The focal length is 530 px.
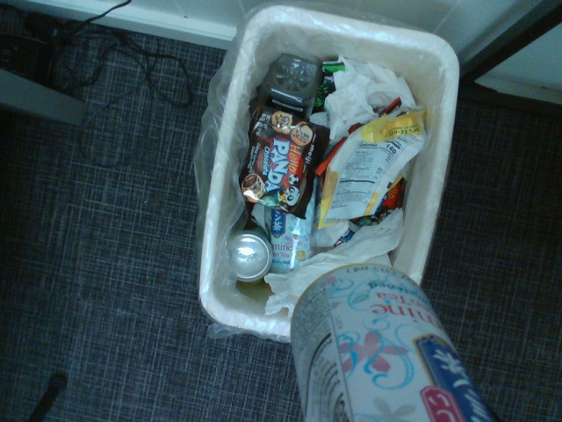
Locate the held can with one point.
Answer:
(387, 352)

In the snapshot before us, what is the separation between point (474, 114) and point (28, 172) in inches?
20.44

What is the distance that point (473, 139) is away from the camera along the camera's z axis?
615 millimetres

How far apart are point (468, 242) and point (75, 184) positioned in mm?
462

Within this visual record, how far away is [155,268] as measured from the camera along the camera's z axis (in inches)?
24.66

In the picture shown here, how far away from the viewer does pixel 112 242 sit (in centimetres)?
62.6

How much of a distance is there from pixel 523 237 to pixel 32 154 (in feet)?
1.90

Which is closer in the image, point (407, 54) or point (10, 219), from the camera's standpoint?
point (407, 54)

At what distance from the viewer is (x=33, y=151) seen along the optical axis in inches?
24.54

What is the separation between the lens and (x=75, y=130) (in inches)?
24.40

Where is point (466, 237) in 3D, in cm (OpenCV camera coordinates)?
(21.5, 3.7, 62.5)

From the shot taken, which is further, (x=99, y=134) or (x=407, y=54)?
(x=99, y=134)

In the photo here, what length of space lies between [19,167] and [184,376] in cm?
31.1

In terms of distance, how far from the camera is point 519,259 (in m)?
0.63

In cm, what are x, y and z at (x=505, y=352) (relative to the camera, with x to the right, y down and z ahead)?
(26.3, 17.2, 63.4)

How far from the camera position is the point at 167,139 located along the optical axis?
615 mm

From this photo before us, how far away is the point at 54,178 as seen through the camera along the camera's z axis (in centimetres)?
62.4
